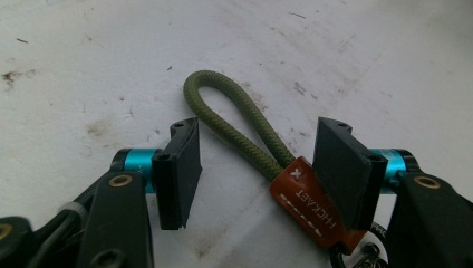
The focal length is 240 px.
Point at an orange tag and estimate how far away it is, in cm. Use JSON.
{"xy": [312, 209], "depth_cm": 9.6}
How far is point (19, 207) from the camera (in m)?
0.088
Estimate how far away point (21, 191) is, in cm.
9.0
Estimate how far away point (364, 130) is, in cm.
13.4
